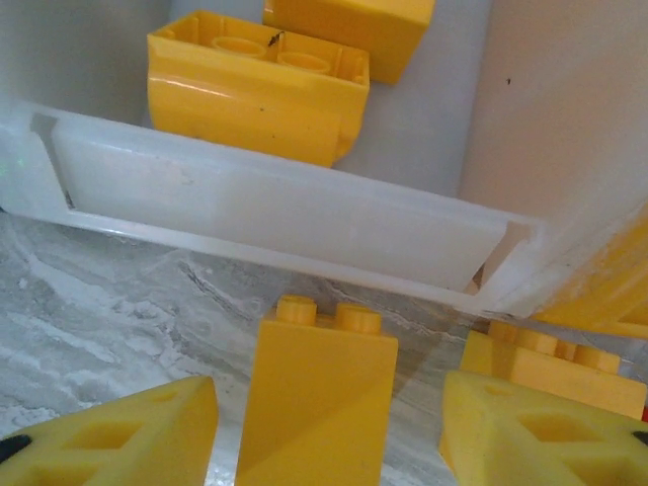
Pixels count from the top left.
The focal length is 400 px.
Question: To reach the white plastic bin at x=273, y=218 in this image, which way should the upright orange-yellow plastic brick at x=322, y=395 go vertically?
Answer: Up.

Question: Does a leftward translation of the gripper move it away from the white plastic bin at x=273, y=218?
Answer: No.

